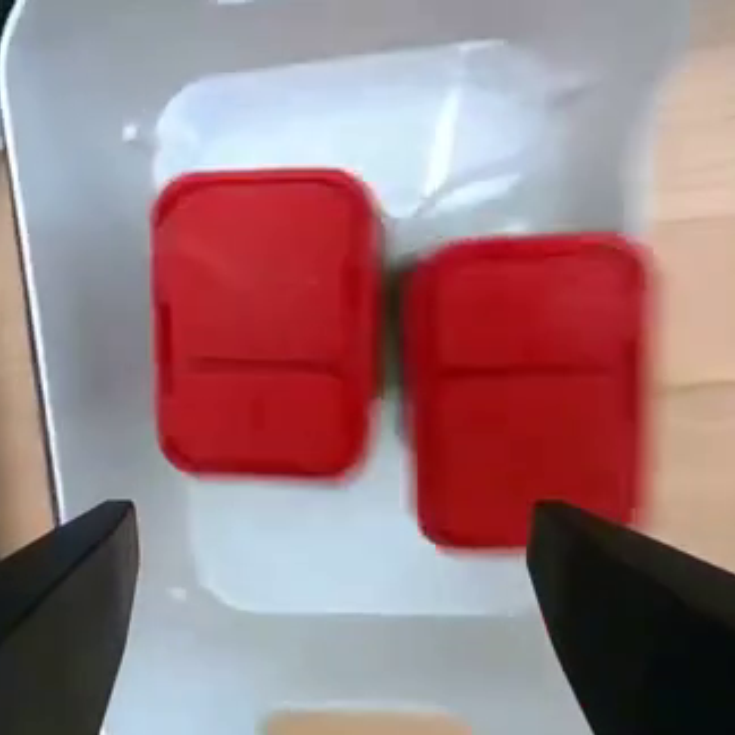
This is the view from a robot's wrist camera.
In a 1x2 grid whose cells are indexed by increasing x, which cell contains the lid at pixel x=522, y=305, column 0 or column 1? column 1
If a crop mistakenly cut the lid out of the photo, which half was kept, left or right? left
